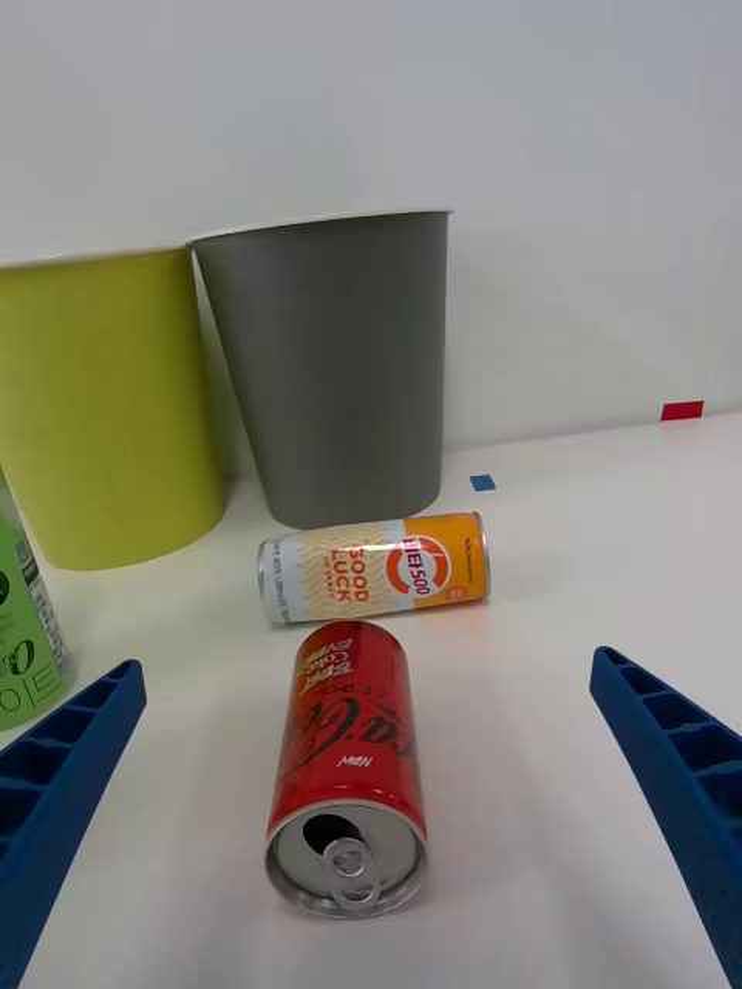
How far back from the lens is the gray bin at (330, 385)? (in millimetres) About 438mm.
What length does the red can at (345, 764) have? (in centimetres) About 10.9cm.
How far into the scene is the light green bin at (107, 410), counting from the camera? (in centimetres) About 43.1cm.
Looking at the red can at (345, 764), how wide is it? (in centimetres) About 4.8cm.
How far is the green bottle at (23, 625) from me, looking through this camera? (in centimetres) About 30.6cm.
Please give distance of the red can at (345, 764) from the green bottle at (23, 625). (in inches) About 8.0in.
